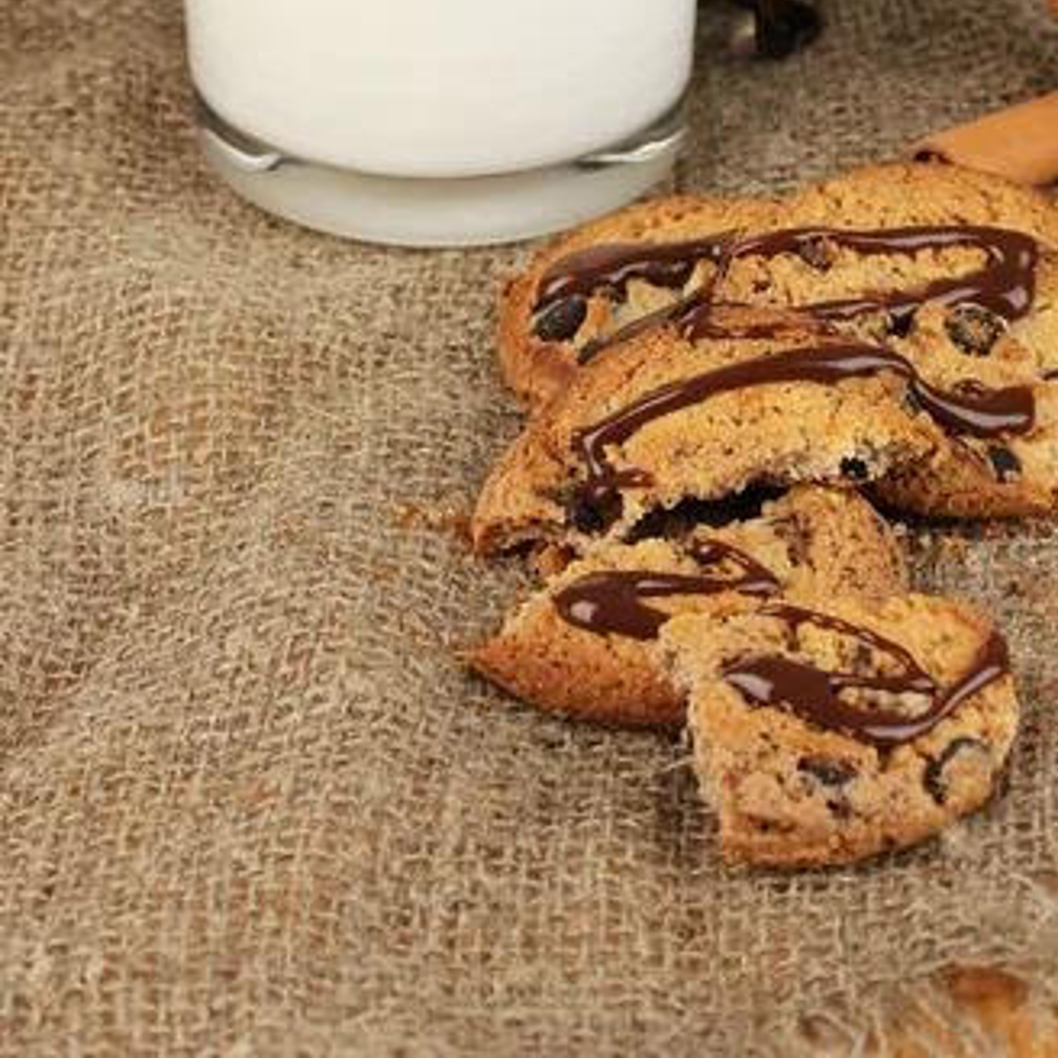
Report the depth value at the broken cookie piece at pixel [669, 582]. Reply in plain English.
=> The depth is 0.502 meters.
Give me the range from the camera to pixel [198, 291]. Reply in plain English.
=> About 0.568 meters from the camera.
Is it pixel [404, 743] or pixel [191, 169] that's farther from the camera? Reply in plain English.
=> Looks like pixel [191, 169].
